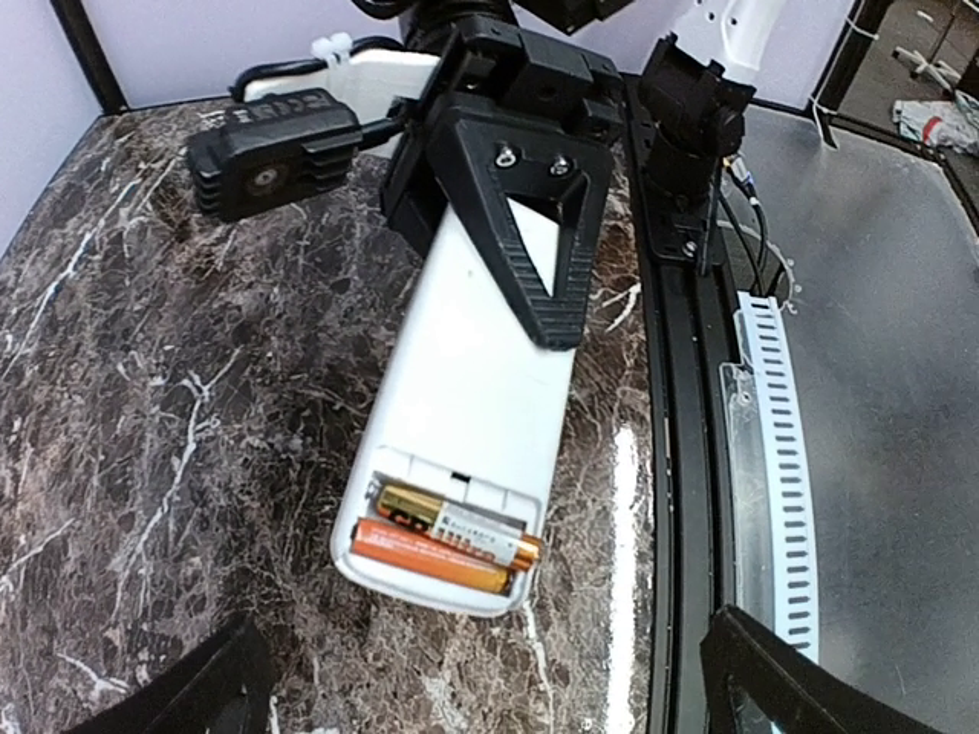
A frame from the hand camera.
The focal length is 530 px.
### Q: lateral offset of the orange battery @ (383, 542) from the end effector's fingertips. Report lengths in centimeters. Use signs: + is right.
-2.5

### How deep is the orange battery @ (383, 542) relative to the fingertips, in the gripper's pointing direction in centimeters?
3.0

